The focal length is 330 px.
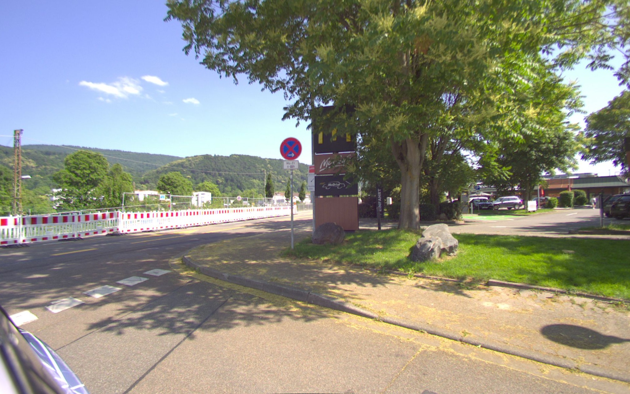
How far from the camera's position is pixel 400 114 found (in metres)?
6.02

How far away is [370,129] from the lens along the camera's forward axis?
30.7ft

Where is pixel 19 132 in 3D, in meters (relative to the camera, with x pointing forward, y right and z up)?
(35.87, -31.83, 6.73)

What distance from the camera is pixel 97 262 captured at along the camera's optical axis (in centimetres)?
808

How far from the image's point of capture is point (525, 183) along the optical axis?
31.5m

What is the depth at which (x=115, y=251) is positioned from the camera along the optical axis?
10.1 m

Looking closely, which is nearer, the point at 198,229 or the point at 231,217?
the point at 198,229

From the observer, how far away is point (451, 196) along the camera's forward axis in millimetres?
20464

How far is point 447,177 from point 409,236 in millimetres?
12794

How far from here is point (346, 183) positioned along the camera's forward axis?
1093cm

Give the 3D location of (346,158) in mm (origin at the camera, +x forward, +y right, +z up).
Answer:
(10912, 1217, 1219)

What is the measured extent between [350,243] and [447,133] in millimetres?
3461

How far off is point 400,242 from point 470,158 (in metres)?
17.2

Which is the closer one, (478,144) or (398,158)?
(398,158)

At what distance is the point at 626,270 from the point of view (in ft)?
16.6

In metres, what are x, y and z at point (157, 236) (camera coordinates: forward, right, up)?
(14.92, -6.96, -1.79)

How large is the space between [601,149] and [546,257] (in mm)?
53530

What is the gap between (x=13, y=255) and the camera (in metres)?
9.21

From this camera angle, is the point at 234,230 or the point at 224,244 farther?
the point at 234,230

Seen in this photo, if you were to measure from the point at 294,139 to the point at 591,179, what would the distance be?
3155 inches

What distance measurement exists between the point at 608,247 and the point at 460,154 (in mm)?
16372

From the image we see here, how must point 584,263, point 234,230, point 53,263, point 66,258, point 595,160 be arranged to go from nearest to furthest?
point 584,263 → point 53,263 → point 66,258 → point 234,230 → point 595,160

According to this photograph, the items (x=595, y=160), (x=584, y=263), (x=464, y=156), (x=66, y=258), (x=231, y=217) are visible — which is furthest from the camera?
(x=595, y=160)
